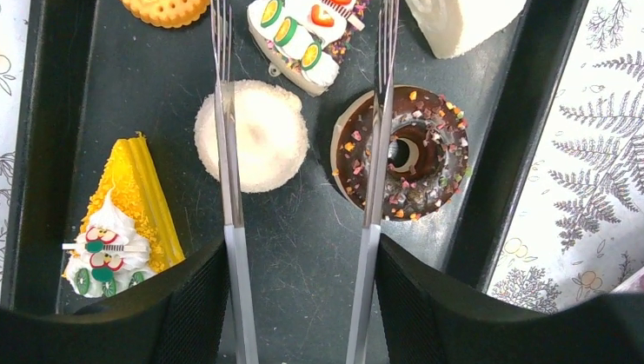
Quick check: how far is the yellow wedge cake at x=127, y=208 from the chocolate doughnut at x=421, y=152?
~5.5 inches.
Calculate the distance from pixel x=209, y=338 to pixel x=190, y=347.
~0.7 inches.
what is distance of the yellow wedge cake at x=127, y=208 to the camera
~6.4 inches.
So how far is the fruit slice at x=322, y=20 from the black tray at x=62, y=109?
~5.0 inches.
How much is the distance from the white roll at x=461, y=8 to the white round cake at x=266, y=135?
~3.9 inches.
